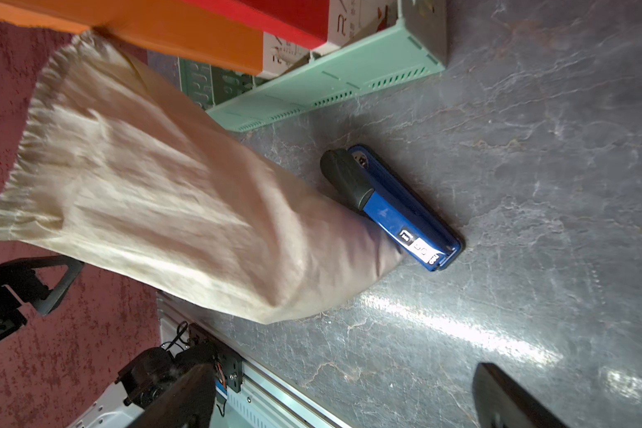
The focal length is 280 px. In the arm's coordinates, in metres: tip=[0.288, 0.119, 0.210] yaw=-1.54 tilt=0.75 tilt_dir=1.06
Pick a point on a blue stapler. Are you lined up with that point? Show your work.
Blue stapler: pixel (376, 192)
Going straight down, the gripper lands at: (480, 265)
Error right in the picture ≈ -0.079 m
Error up in the picture ≈ 0.059 m
Picture right, in the arm's axes = (cos(yaw), sin(yaw)) = (cos(-1.54), sin(-1.54)) = (0.031, -1.000)
Picture up, in the arm's axes = (-sin(yaw), cos(yaw)) = (1.000, 0.031)
Move = error right · picture right + error up · picture up = -0.079 · (0.031, -1.000) + 0.059 · (1.000, 0.031) = (0.057, 0.081) m
Goal = tip + move = (0.288, 0.119) + (0.057, 0.081) = (0.345, 0.200) m
Distance to move = √(0.057² + 0.081²) = 0.099 m
Lined up (within 0.02 m)? 0.099 ≥ 0.02, so no
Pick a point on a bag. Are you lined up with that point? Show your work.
Bag: pixel (136, 191)
Going straight down, the gripper lands at: (480, 265)
Error right in the picture ≈ -0.183 m
Error up in the picture ≈ 0.060 m
Picture right, in the arm's axes = (cos(yaw), sin(yaw)) = (cos(-1.54), sin(-1.54)) = (0.031, -1.000)
Picture up, in the arm's axes = (-sin(yaw), cos(yaw)) = (1.000, 0.031)
Move = error right · picture right + error up · picture up = -0.183 · (0.031, -1.000) + 0.060 · (1.000, 0.031) = (0.054, 0.185) m
Goal = tip + move = (0.288, 0.119) + (0.054, 0.185) = (0.342, 0.304) m
Distance to move = √(0.054² + 0.185²) = 0.193 m
Lined up (within 0.02 m)? 0.193 ≥ 0.02, so no
